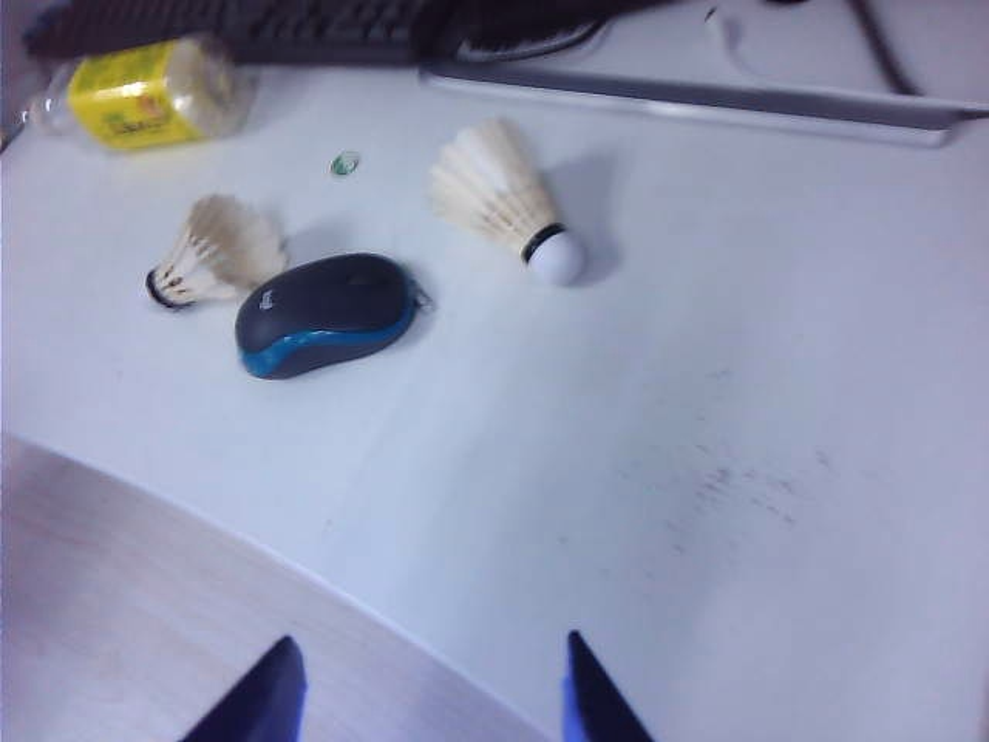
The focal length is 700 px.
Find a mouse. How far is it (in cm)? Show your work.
Pixel: (342, 308)
Endpoints: (236, 338), (415, 287)
Size in the image = sqrt((415 - 236)^2 + (338 - 287)^2) = 186 px
Real size ≈ 9.5 cm
Depth = focal length * real size / size in the image = 700 * 9.5 / 186 = 35.8 cm
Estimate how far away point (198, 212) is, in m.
0.379
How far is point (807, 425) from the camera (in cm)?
28.4
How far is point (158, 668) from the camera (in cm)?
37.8
